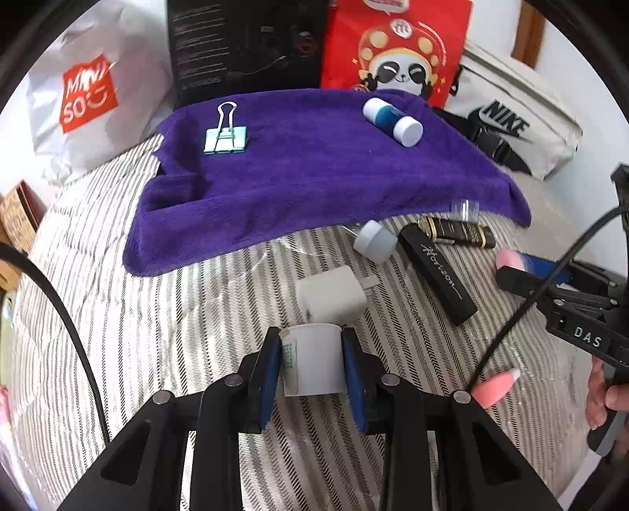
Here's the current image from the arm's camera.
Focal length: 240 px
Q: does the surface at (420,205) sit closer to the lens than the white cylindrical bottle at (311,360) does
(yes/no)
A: No.
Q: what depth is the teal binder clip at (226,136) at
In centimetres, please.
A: 19.9 centimetres.
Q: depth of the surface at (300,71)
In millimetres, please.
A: 251 millimetres.
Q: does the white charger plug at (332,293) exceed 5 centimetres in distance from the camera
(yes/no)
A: Yes.
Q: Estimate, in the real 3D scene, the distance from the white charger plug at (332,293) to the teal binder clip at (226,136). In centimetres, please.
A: 19.1 centimetres.
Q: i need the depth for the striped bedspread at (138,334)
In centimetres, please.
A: 12.0 centimetres.
